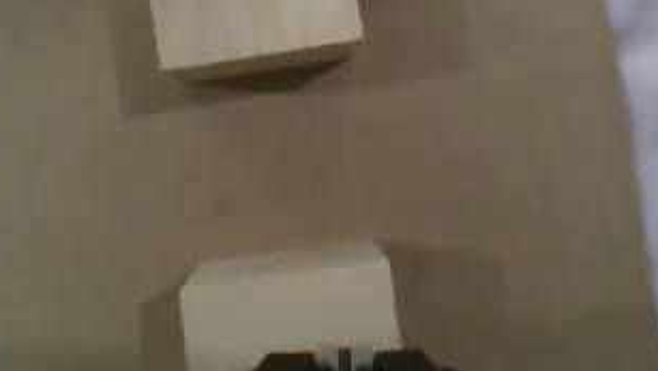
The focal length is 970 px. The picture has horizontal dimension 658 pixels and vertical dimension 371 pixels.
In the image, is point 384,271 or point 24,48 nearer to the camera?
point 384,271

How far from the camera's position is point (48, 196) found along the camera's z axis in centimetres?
33.6

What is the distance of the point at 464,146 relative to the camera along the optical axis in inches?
13.36

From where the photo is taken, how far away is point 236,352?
0.914ft

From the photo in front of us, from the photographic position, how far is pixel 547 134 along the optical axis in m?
0.340

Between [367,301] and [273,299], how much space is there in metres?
0.027

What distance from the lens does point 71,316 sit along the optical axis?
1.110 feet

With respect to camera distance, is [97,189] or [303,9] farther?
[97,189]

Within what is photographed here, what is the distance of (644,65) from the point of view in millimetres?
343

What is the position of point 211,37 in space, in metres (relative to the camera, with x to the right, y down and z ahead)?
(-0.034, -0.042, 0.276)

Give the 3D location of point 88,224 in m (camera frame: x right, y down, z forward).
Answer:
(-0.082, 0.013, 0.337)

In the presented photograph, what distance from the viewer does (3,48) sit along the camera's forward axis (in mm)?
334

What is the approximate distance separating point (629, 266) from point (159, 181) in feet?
0.549

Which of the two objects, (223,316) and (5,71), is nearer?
(223,316)

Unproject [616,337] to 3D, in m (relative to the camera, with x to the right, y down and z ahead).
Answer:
(0.101, 0.053, 0.345)

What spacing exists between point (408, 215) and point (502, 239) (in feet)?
0.113

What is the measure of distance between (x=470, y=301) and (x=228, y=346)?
100 millimetres

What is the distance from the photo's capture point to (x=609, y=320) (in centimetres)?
34.5

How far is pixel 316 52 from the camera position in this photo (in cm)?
29.6

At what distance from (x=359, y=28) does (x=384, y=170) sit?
7.5 cm

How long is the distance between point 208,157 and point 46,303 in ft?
0.241
